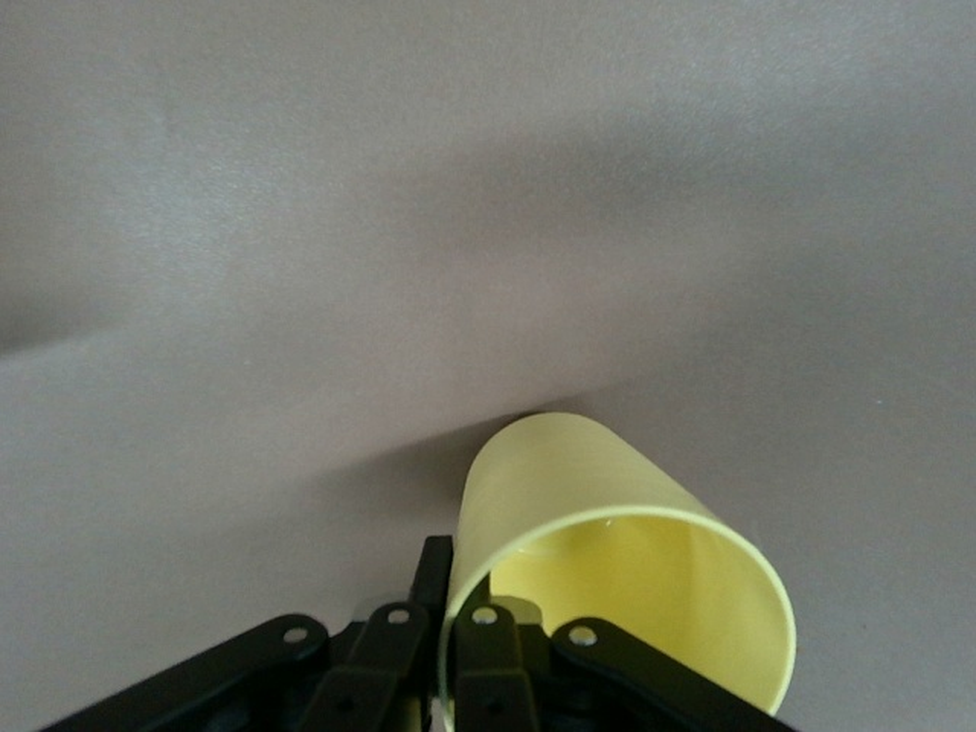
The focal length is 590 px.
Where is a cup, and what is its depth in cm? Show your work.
Position in the image: (526, 534)
Opposite edges: (452, 573), (764, 558)
Size in the image = √((764 - 452)² + (573 - 558)²) = 312 px
Real size ≈ 6.7 cm
Depth = focal length × real size / size in the image = 590 × 6.7 / 312 = 12.7 cm
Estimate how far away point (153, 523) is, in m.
0.196
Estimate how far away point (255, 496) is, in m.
0.196
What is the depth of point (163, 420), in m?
0.186
